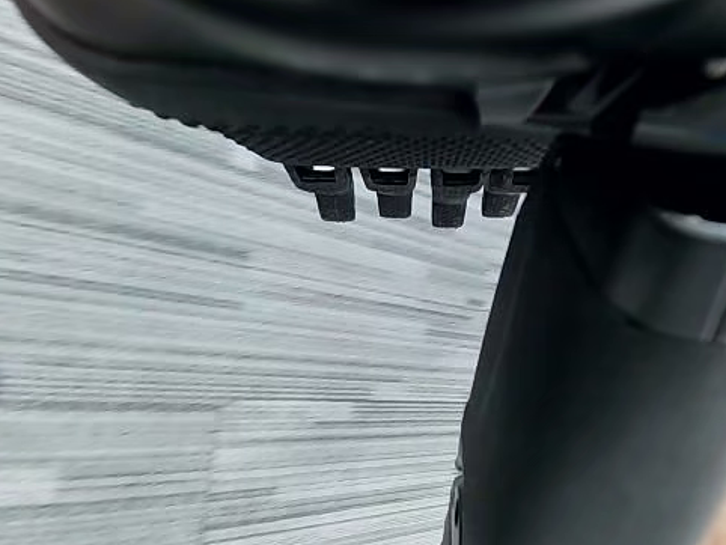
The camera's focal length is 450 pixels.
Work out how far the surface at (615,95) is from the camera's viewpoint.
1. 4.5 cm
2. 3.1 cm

1.

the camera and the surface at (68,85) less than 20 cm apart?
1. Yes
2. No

2.

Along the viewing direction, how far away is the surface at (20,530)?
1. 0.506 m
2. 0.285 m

1.

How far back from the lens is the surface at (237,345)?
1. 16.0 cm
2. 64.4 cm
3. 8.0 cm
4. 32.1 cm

2.

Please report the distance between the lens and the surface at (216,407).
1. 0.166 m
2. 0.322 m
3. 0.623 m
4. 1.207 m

3.

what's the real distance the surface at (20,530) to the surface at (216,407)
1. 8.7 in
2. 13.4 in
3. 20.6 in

1.

